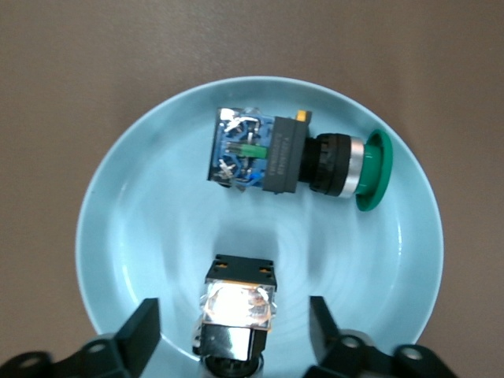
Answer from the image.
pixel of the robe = no robe in view
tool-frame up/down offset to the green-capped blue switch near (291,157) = up 8cm
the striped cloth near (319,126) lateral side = not in view
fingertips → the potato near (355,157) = not visible
